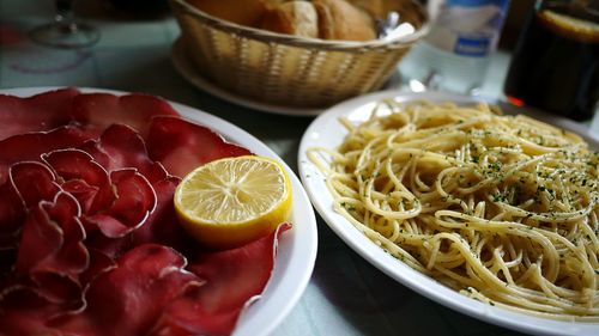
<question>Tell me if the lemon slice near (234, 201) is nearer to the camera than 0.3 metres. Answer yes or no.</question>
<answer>No</answer>
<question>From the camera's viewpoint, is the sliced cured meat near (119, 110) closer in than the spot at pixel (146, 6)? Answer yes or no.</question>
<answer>Yes</answer>
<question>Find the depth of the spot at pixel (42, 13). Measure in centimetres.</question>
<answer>~79.8 centimetres</answer>
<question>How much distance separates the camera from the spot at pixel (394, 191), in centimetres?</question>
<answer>~58.0 centimetres</answer>
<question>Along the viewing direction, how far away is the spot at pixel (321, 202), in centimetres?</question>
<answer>~53.9 centimetres</answer>
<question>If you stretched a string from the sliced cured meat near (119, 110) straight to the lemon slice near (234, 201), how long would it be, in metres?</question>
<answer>~0.119 metres</answer>
